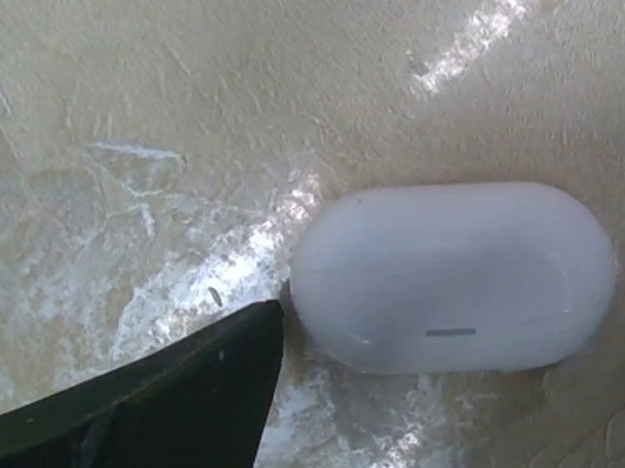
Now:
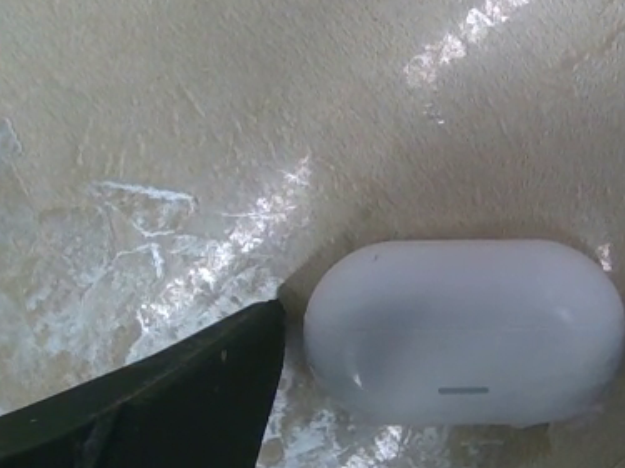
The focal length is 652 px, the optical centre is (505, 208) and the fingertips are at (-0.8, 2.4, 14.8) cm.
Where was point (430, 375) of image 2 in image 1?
[417, 318]
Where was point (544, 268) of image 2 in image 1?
[530, 210]
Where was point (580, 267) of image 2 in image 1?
[568, 207]
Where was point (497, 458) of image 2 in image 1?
[493, 413]
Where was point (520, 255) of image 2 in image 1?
[505, 195]
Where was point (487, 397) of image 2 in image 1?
[475, 338]
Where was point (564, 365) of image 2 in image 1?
[553, 304]
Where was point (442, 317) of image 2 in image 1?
[428, 260]
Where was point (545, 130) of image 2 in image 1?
[528, 75]
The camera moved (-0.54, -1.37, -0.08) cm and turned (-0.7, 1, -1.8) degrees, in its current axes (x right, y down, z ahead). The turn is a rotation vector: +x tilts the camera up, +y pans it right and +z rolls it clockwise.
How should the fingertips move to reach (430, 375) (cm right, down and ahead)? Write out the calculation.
Match in image 1: (417, 318)
Lens distortion: small
Without the rotation = (417, 318) rotated by (0.7, -1, 1.8) degrees = (402, 307)
Parallax in y = 307 − 375 = -68 px
Pixels from centre = 307 − 208 = 99 px
Depth = (focal length × move down − pixels from centre × move ahead) ÷ parallax = (652 × (-1.37) − 99 × (-0.08)) ÷ (-68) = (-893.24 − (-7.92)) ÷ (-68) = -885.32 ÷ (-68) = 13.0 cm
Right of the camera = (x − centre x) × depth ÷ focal length = (430 − 505) × 13.0 ÷ 652 = -1.5 cm
Down from the camera = (y − centre y) × depth ÷ focal length = (375 − 208) × 13.0 ÷ 652 = 3.3 cm
Offset = (right, down, depth) − fingertips = (-1.5, 3.3, 13.0) − (-0.8, 2.4, 14.8) = (-0.7, 0.9, -1.8) cm
Between the fingers? yes
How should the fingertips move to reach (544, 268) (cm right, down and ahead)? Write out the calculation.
Match in image 1: (530, 210)
Lens distortion: small
Without the rotation = (530, 210) rotated by (0.7, -1, 1.8) degrees = (519, 203)
Parallax in y = 203 − 268 = -65 px
Pixels from centre = 203 − 208 = -5 px
Depth = (focal length × move down − pixels from centre × move ahead) ÷ parallax = (652 × (-1.37) − (-5) × (-0.08)) ÷ (-65) = (-893.24 − 0.4) ÷ (-65) = -893.64 ÷ (-65) = 13.7 cm
Right of the camera = (x − centre x) × depth ÷ focal length = (544 − 505) × 13.7 ÷ 652 = 0.8 cm
Down from the camera = (y − centre y) × depth ÷ focal length = (268 − 208) × 13.7 ÷ 652 = 1.3 cm
Offset = (right, down, depth) − fingertips = (0.8, 1.3, 13.7) − (-0.8, 2.4, 14.8) = (1.6, -1.1, -1.1) cm
Between the fingers? maybe
